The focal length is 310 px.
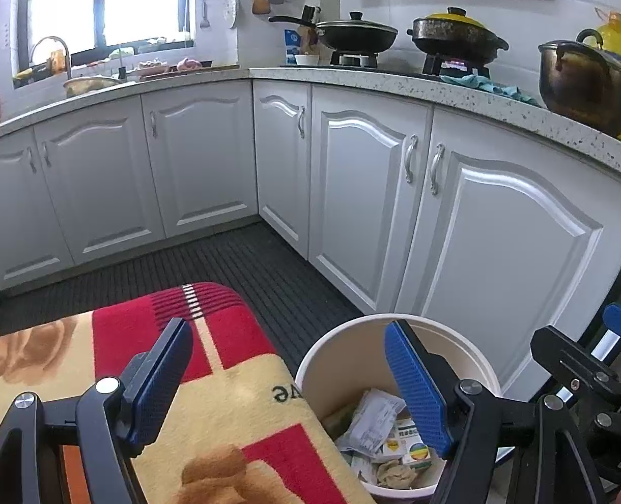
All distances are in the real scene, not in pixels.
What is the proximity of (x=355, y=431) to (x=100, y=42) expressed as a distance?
2.121 metres

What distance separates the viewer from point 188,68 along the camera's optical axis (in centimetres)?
113.5

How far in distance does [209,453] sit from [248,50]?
5.514 feet

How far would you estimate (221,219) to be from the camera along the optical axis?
145.3 cm

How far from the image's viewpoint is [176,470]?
0.620 ft

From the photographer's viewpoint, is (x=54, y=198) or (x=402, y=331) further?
(x=54, y=198)

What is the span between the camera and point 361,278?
3.137 ft

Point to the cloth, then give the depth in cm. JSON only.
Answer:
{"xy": [242, 403], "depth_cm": 25.0}

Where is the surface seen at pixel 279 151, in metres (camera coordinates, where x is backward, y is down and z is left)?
(-1.181, -0.392, 0.119)

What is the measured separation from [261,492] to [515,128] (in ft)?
1.938

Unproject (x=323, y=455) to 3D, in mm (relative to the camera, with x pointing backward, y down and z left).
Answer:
(-216, 165, -13)

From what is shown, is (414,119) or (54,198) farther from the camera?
(54,198)

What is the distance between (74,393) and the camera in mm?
225

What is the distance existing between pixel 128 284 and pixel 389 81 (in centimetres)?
119.2

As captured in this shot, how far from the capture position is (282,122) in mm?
1084

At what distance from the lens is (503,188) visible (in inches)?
18.88

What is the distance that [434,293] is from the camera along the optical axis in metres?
0.707

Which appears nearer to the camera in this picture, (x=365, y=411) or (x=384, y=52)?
(x=365, y=411)
